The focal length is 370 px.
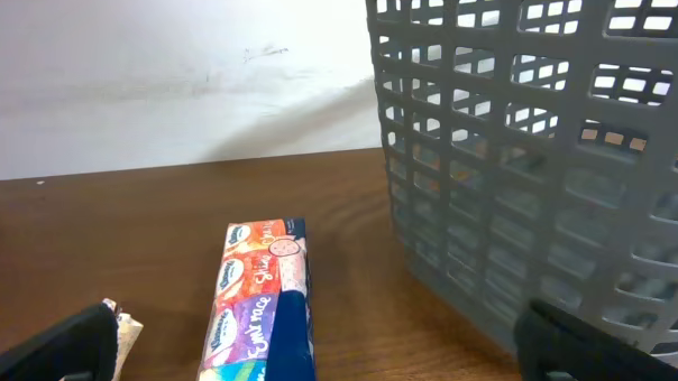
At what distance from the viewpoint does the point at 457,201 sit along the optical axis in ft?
0.786

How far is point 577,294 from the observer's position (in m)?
0.192

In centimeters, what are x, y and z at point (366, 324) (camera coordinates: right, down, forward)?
(2.3, 11.4, 30.9)

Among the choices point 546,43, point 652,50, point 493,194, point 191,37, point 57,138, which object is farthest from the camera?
point 57,138

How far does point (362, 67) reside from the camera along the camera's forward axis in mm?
569

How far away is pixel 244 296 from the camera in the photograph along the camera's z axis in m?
0.262

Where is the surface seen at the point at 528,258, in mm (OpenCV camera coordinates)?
(107, 38, 206)

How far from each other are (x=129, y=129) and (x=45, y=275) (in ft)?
0.912

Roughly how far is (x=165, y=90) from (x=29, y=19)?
0.627 feet

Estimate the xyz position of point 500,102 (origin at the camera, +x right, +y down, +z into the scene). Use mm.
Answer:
(79, -43, 180)

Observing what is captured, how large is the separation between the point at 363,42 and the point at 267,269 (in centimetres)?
40.2

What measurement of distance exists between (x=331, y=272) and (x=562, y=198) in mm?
239

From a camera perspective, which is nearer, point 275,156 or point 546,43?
point 546,43

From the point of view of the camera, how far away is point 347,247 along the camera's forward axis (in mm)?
400

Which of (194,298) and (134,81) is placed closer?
(194,298)

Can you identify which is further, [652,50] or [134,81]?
[134,81]

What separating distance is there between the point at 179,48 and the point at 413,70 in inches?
17.31

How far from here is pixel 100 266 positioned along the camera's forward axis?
392 mm

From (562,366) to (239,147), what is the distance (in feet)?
1.938

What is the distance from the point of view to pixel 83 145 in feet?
1.935

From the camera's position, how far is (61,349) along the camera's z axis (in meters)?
0.073

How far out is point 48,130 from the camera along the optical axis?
57.3 cm

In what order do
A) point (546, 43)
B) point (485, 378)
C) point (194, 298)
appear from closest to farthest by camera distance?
point (546, 43)
point (485, 378)
point (194, 298)
